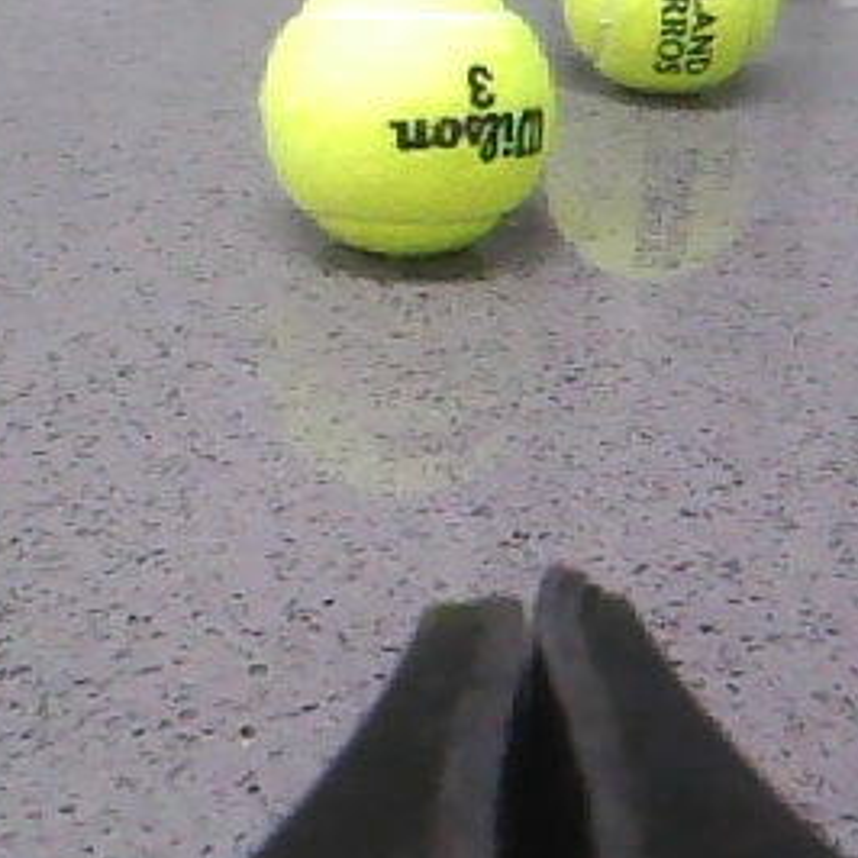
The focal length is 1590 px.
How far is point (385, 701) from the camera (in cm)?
9.6
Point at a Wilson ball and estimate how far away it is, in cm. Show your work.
Pixel: (411, 108)
Opposite edges: (304, 6), (509, 211)
Size in the image = √((509 − 304)² + (211 − 6)²) = 290 px
True size ≈ 6.4 cm
Distance from the camera = focal length × true size / size in the image = 1590 × 6.4 / 290 = 35.1 cm
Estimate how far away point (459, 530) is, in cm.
27.2
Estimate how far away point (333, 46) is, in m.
0.340
